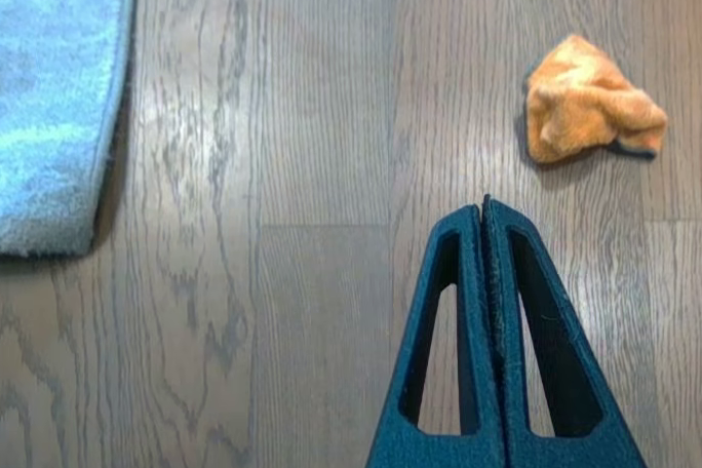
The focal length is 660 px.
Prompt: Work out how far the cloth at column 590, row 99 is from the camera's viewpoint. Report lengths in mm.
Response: ~591 mm

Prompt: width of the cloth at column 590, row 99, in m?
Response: ~0.117 m

